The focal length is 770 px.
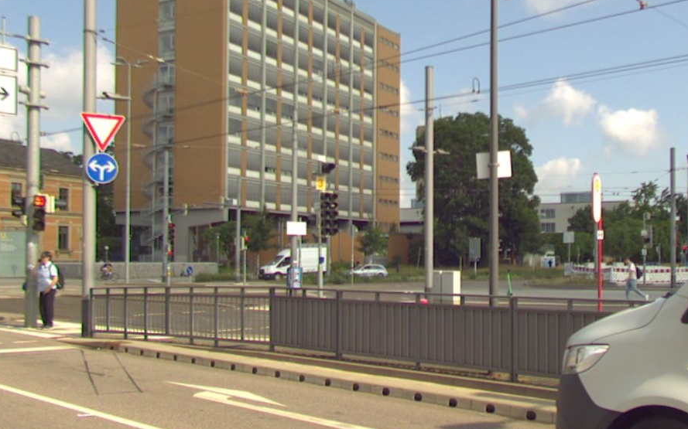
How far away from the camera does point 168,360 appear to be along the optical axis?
1240 centimetres

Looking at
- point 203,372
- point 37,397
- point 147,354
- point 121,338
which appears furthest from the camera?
point 121,338

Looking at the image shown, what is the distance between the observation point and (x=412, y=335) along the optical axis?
9584mm

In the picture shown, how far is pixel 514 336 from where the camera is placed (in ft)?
27.8

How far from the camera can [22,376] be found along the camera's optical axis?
10764 millimetres

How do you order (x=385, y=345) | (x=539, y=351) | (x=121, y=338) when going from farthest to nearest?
(x=121, y=338)
(x=385, y=345)
(x=539, y=351)

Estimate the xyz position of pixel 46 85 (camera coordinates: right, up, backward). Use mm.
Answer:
(-6108, 2580, -16536)

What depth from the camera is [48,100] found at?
16607mm

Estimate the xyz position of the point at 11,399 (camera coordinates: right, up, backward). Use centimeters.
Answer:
(-363, -199, -874)

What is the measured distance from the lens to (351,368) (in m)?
10.1

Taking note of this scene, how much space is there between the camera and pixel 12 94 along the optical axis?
1614 centimetres

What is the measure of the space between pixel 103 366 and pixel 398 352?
479 cm

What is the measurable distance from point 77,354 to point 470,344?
7.49m

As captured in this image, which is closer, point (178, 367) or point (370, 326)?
point (370, 326)

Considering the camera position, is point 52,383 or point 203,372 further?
point 203,372

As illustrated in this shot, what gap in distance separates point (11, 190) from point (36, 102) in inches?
2692

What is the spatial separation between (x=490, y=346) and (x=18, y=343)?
10.4 meters

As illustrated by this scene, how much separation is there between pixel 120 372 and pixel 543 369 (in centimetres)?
609

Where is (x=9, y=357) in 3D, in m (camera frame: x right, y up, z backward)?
(-5.34, -2.25, -12.83)

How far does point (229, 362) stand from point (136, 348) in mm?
3223

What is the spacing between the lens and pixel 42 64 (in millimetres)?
16568

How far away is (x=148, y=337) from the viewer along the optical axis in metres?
16.9

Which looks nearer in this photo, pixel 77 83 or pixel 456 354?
pixel 456 354
